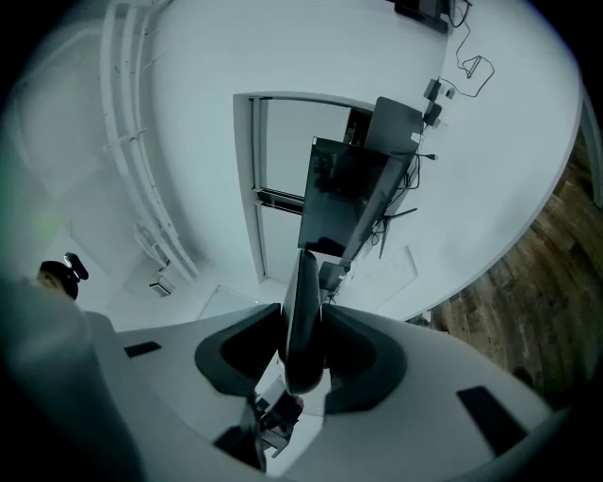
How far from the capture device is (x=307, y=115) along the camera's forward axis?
73.0cm

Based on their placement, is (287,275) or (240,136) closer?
(240,136)

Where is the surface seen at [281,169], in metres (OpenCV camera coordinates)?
(-0.161, -0.522, 1.034)

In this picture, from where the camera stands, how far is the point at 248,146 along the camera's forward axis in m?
0.901

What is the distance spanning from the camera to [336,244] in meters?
0.782

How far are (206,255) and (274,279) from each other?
4.000 feet

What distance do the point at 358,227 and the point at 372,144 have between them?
0.394m

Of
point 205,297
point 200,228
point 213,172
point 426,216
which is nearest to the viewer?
point 426,216

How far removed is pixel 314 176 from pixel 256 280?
74.16 inches

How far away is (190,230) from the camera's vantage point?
173.6 centimetres

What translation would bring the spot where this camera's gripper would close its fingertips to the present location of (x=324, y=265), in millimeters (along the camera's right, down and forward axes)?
(207, 193, 1129)

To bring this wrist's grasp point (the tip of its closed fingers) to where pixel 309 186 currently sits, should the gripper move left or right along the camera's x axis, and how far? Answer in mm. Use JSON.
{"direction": "right", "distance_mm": 38}

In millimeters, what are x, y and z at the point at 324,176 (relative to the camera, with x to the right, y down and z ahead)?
(89, -240, 532)

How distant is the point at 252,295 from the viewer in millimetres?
2003

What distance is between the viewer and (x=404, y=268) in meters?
0.466

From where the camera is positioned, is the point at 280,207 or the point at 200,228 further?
the point at 200,228

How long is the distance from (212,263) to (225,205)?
5.059ft

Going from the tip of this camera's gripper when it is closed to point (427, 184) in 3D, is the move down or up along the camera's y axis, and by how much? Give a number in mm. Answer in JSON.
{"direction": "up", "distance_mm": 250}

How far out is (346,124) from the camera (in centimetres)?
70.6

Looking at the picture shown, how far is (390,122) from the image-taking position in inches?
17.58

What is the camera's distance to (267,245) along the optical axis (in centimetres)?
163.4

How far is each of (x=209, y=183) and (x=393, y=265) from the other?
4.687 feet

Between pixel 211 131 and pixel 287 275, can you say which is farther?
pixel 287 275

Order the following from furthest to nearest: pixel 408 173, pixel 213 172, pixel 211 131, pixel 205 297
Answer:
1. pixel 205 297
2. pixel 213 172
3. pixel 211 131
4. pixel 408 173

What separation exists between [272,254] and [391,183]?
1.499 meters

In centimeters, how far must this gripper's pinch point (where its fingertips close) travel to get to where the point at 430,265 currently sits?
46.2

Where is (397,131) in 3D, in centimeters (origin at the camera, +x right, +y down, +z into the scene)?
(41.0, -45.8, 46.0)
